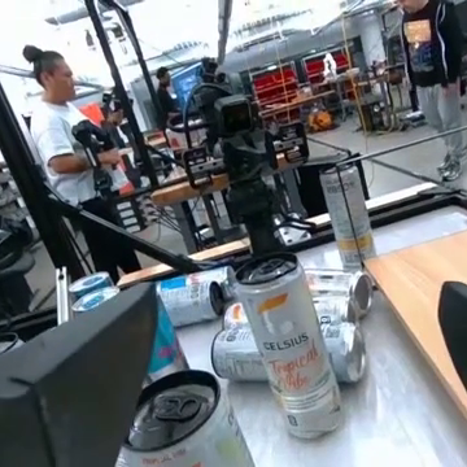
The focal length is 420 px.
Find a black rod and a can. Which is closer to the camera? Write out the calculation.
Black rod: pixel (59, 247), depth ≈ 75.1 cm
Can: pixel (271, 286), depth ≈ 32.1 cm
Depths: 32.1 < 75.1
Closer: can
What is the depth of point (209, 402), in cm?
21.1
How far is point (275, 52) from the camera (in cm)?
436.7
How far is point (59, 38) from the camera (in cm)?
360.9
